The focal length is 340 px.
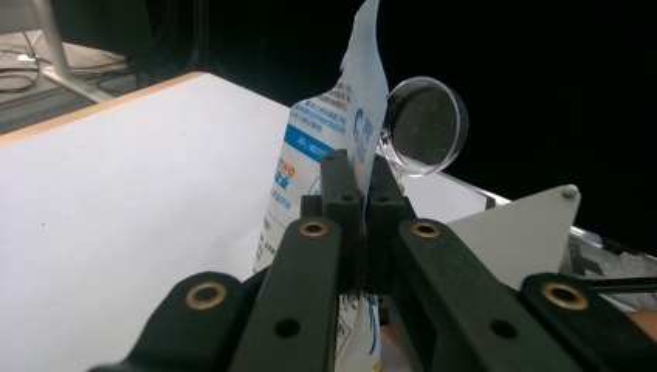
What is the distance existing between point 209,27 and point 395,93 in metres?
1.42

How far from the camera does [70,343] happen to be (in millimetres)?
233

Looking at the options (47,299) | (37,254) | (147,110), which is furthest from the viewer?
(147,110)

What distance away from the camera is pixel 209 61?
1529 millimetres

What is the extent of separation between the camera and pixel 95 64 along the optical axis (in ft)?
5.92

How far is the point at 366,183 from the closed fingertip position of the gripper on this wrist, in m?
0.02

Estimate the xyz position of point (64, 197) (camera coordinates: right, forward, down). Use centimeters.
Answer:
(-25.8, 32.5, 1.1)

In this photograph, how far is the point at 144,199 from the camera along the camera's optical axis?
1.135 feet

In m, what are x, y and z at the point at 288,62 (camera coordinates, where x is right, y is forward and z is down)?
(-0.161, 1.367, -0.503)

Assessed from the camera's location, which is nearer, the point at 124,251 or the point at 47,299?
the point at 47,299

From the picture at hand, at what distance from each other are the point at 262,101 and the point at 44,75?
5.620 feet

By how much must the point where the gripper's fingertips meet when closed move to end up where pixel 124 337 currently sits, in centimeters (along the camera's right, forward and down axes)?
(-15.4, 13.6, 11.5)

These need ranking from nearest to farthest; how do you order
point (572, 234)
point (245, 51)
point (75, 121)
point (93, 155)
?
point (93, 155) < point (75, 121) < point (245, 51) < point (572, 234)

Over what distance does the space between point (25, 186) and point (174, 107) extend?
212 mm

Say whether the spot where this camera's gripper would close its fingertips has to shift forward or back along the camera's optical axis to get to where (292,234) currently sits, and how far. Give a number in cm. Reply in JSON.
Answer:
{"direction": "back", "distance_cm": 3.2}

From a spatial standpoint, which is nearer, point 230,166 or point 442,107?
point 442,107

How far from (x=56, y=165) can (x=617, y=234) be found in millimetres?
1810

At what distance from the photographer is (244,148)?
44.9 centimetres

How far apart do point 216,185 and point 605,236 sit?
1670 mm

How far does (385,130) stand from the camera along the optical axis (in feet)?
0.98

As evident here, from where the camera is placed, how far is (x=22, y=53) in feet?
5.63

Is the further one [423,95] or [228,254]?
[228,254]

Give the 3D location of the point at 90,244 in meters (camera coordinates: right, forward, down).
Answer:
(-0.209, 0.294, 0.051)

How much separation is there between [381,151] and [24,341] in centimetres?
29.8

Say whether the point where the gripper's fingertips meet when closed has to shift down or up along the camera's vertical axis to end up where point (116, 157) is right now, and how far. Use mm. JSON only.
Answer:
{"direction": "up", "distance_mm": 29}

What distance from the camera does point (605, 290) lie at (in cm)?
127.7

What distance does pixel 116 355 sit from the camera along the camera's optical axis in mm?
234
